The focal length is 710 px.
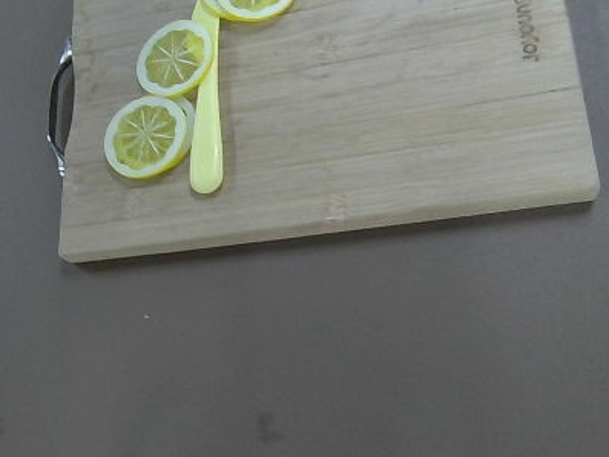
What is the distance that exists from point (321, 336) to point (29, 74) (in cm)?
30.8

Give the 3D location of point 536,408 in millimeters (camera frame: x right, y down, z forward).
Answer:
(122, 96, 383)

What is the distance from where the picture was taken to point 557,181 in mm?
408

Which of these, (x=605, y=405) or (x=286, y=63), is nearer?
(x=605, y=405)

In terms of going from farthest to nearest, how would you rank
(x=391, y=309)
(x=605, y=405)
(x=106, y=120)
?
(x=106, y=120) → (x=391, y=309) → (x=605, y=405)

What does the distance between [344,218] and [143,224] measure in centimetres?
13.0

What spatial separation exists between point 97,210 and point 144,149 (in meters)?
0.052

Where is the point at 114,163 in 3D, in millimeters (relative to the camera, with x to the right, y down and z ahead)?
(-125, -43, 462)

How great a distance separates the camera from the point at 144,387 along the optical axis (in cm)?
43.0

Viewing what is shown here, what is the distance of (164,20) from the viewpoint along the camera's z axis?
0.504m

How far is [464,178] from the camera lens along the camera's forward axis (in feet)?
1.375

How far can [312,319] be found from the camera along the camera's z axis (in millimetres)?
424

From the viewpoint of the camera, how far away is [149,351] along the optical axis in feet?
1.436

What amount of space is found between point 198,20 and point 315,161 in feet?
0.448

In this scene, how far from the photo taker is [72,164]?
0.479 meters

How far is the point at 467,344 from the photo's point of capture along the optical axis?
15.79 inches

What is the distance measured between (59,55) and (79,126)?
0.082 metres

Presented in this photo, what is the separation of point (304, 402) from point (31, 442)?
0.588 feet

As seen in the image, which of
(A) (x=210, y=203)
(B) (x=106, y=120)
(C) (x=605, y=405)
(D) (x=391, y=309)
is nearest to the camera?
(C) (x=605, y=405)

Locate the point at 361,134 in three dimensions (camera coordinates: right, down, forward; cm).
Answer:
(3.4, -5.7, 44.2)

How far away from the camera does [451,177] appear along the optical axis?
0.421 metres

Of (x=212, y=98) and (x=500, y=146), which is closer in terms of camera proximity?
(x=500, y=146)

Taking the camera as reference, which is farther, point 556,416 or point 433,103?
point 433,103
